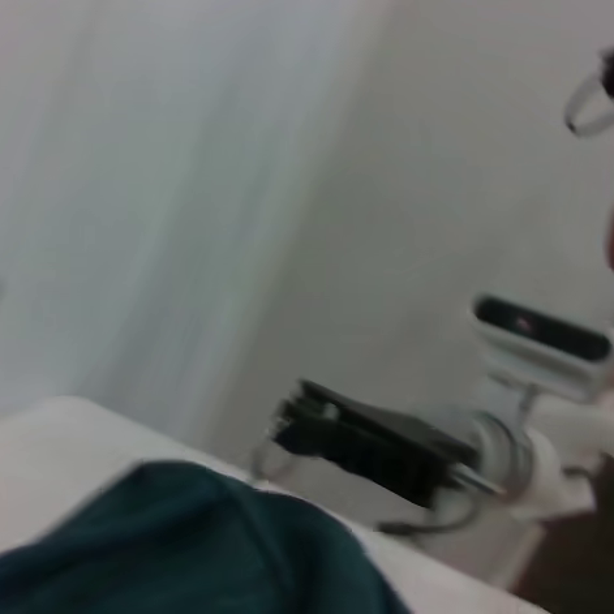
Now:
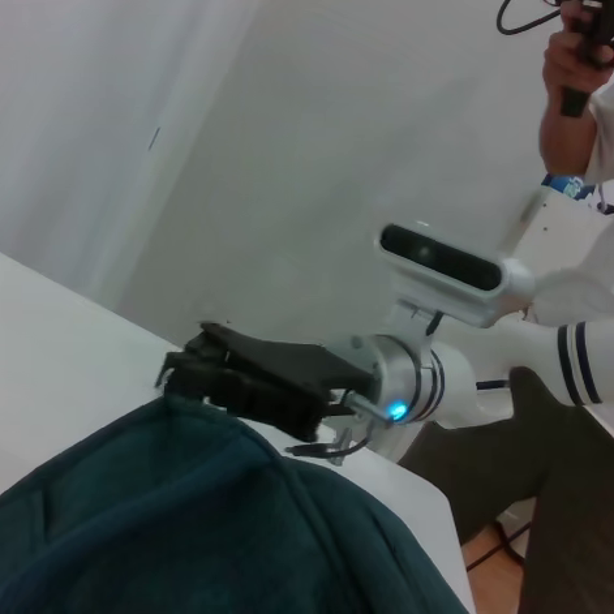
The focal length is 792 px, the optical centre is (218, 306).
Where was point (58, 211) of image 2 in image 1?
[145, 357]
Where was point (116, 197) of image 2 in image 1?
[201, 337]
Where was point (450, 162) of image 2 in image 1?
[534, 276]
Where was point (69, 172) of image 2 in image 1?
[155, 319]
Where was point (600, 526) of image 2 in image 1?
out of view
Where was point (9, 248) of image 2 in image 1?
[101, 396]
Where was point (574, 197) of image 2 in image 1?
out of view
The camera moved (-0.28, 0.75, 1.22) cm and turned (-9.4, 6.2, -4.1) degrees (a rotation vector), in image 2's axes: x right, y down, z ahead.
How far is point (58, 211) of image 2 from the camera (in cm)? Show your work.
Same point in image 1: (145, 357)
Lens distortion: small
Corrected for the turn = (145, 357) rotated by (9.4, -6.2, 4.1) degrees = (58, 218)
Disparity in y = 218 - 211 = 7 px, too small to triangulate
Depth: about 107.1 cm
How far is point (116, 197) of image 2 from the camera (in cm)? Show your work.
Same point in image 1: (201, 337)
Lens distortion: small
Corrected for the turn = (201, 337) rotated by (9.4, -6.2, 4.1) degrees = (117, 202)
Disparity in y = 202 - 197 = 5 px, too small to triangulate
Depth: about 130.7 cm
